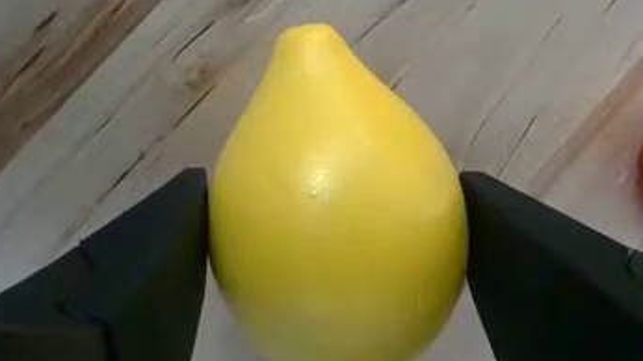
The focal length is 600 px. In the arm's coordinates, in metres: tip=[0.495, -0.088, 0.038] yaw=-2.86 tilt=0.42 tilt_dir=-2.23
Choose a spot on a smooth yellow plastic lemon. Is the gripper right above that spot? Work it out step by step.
Smooth yellow plastic lemon: pixel (337, 224)
Going straight down, the gripper lands at: (330, 203)
Gap right in the image ~ -0.010 m
Gap up in the image ~ 0.004 m
Image right, in the arm's axes = (cos(yaw), sin(yaw)) = (cos(-2.86), sin(-2.86)) = (-0.961, -0.278)
Image up, in the arm's axes = (-sin(yaw), cos(yaw)) = (0.278, -0.961)
Move = gap right * image right + gap up * image up = -0.010 * (-0.961, -0.278) + 0.004 * (0.278, -0.961) = (0.011, -0.001) m
New position = tip + move = (0.495, -0.088) + (0.011, -0.001) = (0.506, -0.089) m
Length of the move = sqrt(0.011**2 + (-0.001)**2) = 0.011 m
Lined up (within 0.02 m)? 0.011 < 0.02, so yes
